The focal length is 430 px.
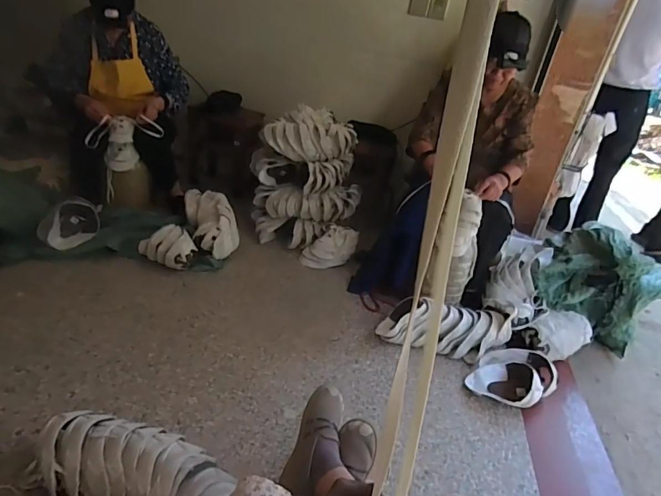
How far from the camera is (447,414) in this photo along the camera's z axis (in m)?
1.21

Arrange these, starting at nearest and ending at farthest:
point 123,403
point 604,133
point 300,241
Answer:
point 123,403
point 300,241
point 604,133

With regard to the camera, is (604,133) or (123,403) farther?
(604,133)

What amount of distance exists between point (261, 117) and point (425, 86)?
92.0 cm

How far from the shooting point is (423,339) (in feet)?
4.73

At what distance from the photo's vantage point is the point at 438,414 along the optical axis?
1.20 metres

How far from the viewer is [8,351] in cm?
118.1

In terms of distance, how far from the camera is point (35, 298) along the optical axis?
139.9 cm

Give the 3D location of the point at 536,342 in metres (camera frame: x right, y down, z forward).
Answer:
(0.707, 0.326, 1.475)

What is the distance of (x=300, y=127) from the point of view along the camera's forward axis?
186.7 cm

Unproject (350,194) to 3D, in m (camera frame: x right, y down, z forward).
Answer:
(0.095, -0.260, 2.073)

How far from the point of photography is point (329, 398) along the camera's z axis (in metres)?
0.93

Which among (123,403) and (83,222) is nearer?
(123,403)

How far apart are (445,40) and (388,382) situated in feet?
5.77

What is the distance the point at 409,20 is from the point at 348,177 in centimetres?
89.4

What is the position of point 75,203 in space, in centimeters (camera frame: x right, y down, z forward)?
(-99.8, -17.4, 168.4)

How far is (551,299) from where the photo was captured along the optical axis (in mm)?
1610

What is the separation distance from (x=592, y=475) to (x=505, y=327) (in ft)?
1.57

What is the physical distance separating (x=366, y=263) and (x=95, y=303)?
39.91 inches

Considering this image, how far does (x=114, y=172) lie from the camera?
5.965 ft

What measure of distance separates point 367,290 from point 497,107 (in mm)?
891

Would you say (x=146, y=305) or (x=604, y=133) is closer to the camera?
(x=146, y=305)

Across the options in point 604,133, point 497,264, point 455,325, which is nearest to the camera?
point 455,325
